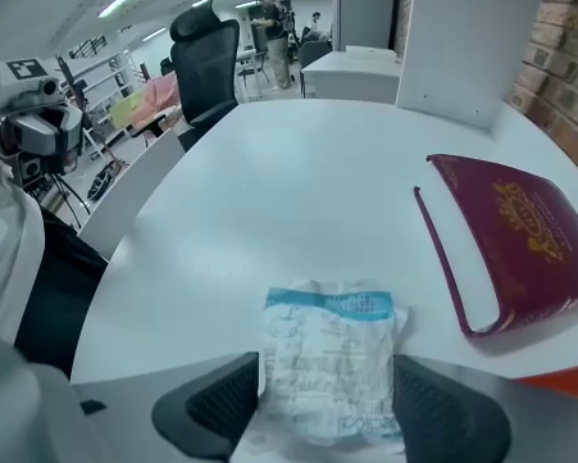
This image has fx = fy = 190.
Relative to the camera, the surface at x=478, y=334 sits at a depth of 7.7 cm.
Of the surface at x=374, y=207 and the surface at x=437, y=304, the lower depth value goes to the surface at x=437, y=304.
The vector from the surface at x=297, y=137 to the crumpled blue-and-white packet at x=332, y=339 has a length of 28.0 cm.
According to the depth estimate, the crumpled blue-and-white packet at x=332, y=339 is 9.2 cm from the camera.
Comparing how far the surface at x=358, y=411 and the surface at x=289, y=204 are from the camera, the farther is the surface at x=289, y=204.
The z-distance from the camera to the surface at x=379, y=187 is 19.5 cm.
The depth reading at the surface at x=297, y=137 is 28.7 cm.
